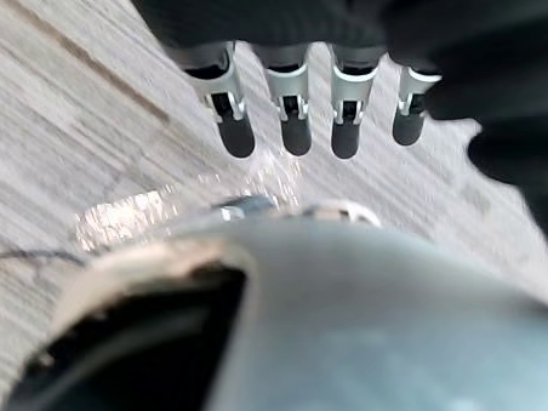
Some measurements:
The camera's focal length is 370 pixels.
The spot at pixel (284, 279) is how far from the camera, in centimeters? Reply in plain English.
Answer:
The spot at pixel (284, 279) has a depth from the camera of 11.4 centimeters.
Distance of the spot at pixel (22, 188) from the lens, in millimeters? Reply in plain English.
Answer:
Measured from the camera, the spot at pixel (22, 188) is 545 millimeters away.
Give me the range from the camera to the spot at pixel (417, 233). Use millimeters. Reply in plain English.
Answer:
The spot at pixel (417, 233) lies at roughly 565 millimeters from the camera.
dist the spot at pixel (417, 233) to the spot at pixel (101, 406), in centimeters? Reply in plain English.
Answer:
The vector from the spot at pixel (417, 233) to the spot at pixel (101, 406) has a length of 54.5 centimeters.
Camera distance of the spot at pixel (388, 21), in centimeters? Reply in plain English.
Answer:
The spot at pixel (388, 21) has a depth from the camera of 6.4 centimeters.
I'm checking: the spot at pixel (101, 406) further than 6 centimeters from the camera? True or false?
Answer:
true
